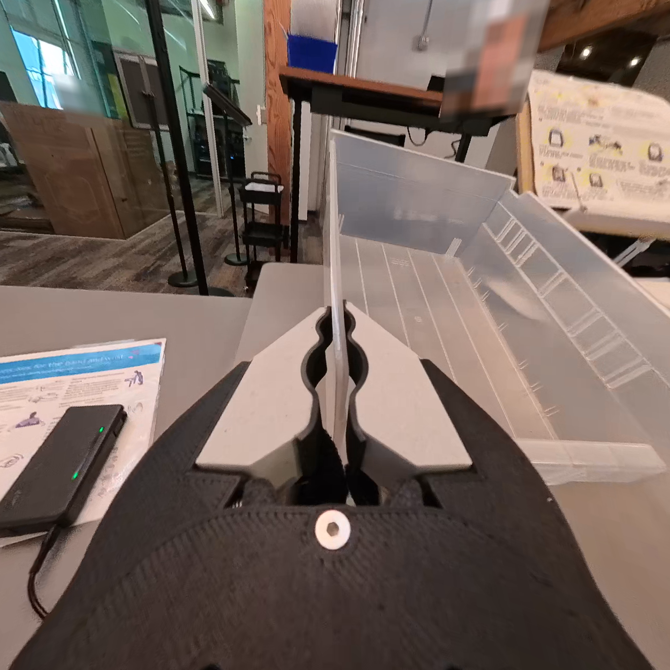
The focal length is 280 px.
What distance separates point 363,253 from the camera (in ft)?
1.10

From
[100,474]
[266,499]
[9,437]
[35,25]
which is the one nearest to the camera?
[266,499]

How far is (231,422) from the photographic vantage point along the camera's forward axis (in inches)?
2.89

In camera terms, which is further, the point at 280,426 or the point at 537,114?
the point at 537,114

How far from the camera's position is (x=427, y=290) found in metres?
0.31

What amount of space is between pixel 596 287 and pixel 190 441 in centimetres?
28.1

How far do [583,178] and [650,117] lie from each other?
0.20 metres

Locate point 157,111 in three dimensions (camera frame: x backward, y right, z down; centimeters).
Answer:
(-159.4, -100.6, -126.6)

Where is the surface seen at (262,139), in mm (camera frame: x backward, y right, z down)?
(-3771, -971, -2619)

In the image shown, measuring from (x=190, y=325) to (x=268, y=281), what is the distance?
16.4cm

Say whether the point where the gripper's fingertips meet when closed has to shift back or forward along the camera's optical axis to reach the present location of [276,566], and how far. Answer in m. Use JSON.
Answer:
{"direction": "back", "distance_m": 0.107}

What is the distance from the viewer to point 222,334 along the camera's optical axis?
0.50m

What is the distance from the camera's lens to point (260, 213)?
4069 mm

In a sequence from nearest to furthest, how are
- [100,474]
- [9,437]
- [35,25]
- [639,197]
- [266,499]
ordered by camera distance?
[266,499], [100,474], [9,437], [639,197], [35,25]

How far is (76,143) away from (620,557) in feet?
11.16

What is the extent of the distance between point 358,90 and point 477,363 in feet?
4.96

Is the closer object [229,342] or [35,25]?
[229,342]

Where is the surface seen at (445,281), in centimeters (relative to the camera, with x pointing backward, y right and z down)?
(-33.0, 12.9, -6.3)

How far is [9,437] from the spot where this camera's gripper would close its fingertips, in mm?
411

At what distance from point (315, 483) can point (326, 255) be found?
17.5 centimetres

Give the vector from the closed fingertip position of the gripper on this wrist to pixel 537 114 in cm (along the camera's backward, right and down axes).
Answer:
(-31.8, 33.9, -35.3)

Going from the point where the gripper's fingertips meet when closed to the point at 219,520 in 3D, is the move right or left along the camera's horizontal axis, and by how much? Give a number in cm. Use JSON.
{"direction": "left", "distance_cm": 2.1}

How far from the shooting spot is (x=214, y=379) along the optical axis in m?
0.41

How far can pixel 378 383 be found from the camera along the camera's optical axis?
0.279ft

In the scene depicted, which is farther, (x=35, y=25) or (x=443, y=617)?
(x=35, y=25)

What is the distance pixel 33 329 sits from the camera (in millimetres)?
461

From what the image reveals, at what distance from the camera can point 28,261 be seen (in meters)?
2.11
